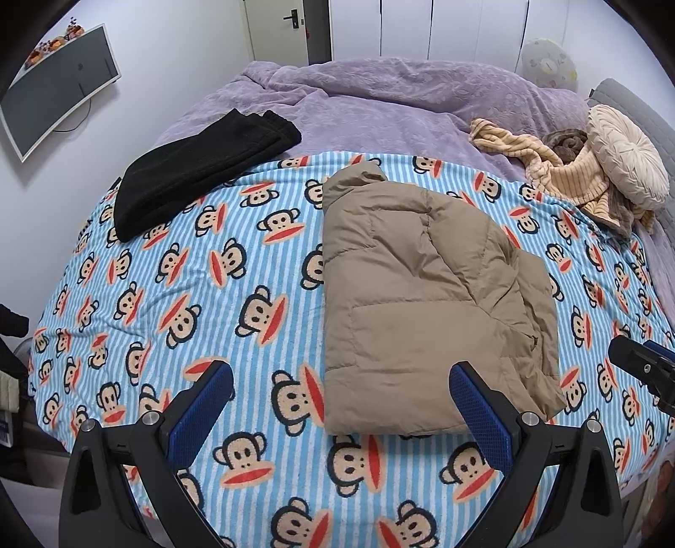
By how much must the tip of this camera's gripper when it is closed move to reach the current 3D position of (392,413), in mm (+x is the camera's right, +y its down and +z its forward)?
(46, 73, 73)

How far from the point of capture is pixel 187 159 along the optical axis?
0.481 metres

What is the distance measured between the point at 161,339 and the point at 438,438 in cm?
41.0

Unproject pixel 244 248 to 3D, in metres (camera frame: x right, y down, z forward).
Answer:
(-0.153, -0.065, 0.397)

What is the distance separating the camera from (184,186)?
1.423 ft

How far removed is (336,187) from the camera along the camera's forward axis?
1.158 ft

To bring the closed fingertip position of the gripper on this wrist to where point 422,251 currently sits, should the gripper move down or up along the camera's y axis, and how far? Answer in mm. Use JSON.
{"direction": "up", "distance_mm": 76}

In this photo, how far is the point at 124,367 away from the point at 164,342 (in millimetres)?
100

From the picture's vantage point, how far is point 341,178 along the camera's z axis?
0.352m

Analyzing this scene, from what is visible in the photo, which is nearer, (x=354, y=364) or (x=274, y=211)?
(x=354, y=364)

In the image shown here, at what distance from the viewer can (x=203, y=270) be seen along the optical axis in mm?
385

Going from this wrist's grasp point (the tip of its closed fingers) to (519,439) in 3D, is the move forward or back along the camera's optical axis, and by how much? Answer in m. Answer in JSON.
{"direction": "back", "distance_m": 0.074}

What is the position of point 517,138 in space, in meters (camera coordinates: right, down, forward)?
(0.489, -0.414, 0.504)

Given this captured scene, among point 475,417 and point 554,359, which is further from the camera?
point 554,359

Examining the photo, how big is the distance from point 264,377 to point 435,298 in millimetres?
223

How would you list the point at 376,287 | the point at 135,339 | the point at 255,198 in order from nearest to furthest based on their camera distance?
the point at 376,287 → the point at 135,339 → the point at 255,198

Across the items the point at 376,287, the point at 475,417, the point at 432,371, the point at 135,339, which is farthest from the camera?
the point at 135,339

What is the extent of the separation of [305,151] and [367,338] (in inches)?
19.39

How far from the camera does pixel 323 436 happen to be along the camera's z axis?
0.272 meters

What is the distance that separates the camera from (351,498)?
22.7cm

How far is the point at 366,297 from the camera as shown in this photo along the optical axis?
0.259 m

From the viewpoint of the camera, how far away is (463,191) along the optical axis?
1.583ft

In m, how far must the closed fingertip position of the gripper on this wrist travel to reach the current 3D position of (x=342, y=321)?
0.129

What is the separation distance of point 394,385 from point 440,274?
12.9cm

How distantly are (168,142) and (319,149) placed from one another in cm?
52.1

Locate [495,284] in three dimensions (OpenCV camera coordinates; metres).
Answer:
(0.174, -0.004, 0.257)

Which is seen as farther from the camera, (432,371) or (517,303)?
(517,303)
